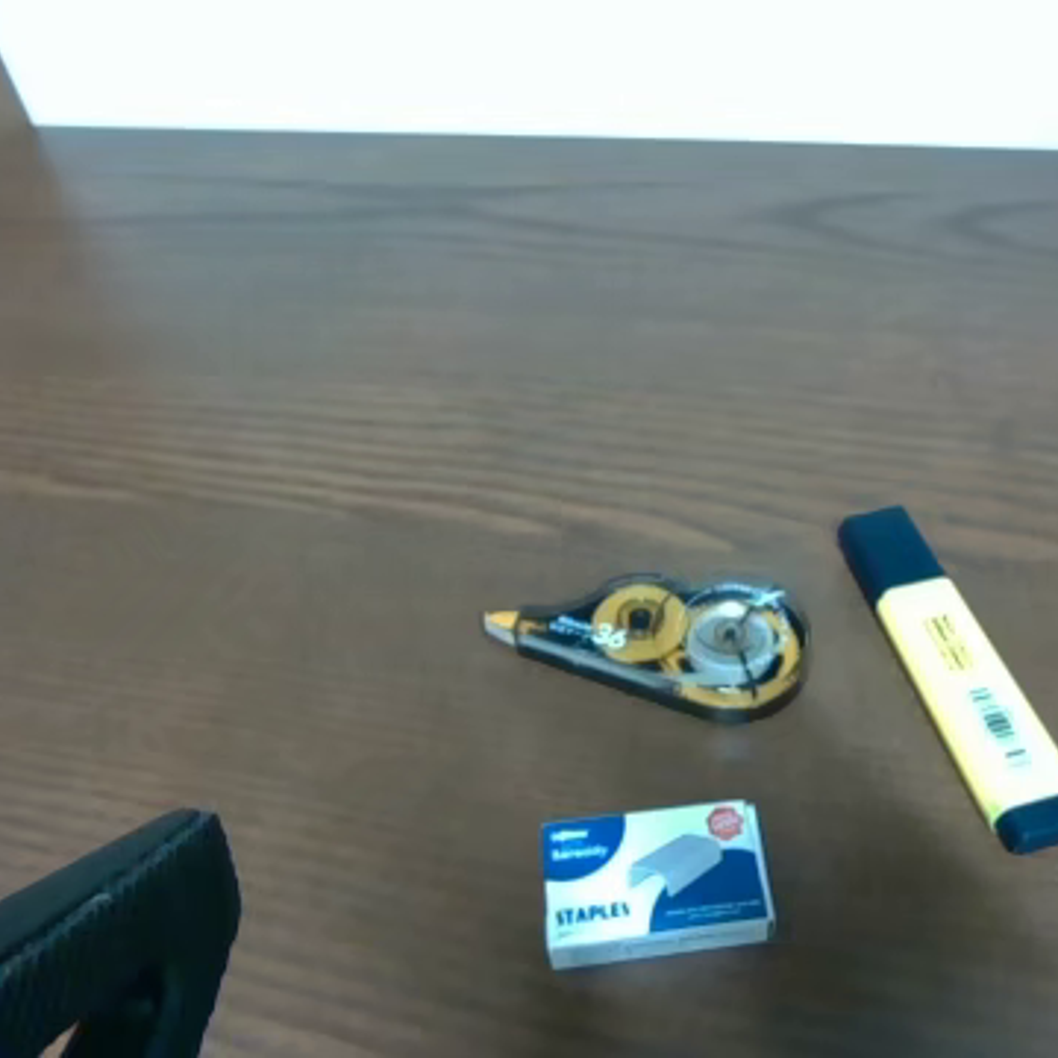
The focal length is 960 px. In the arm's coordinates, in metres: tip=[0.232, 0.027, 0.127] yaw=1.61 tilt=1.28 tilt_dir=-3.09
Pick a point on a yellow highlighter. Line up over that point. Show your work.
Yellow highlighter: pixel (1012, 762)
Spot straight below the gripper: below the image
Gap right in the image ≈ 0.087 m
Gap up in the image ≈ 0.092 m
Image right, in the arm's axes = (cos(yaw), sin(yaw)) = (cos(1.61), sin(1.61)) = (-0.039, 0.999)
Image up, in the arm's axes = (-sin(yaw), cos(yaw)) = (-0.999, -0.039)
Move = gap right × image right + gap up × image up = 0.087 × (-0.039, 0.999) + 0.092 × (-0.999, -0.039) = (-0.095, 0.083) m
Target = tip + move = (0.232, 0.027) + (-0.095, 0.083) = (0.137, 0.110) m
Length of the move = √((-0.095)² + 0.083²) = 0.126 m
Already lined up (within 0.02 m)? 0.126 ≥ 0.02, so no
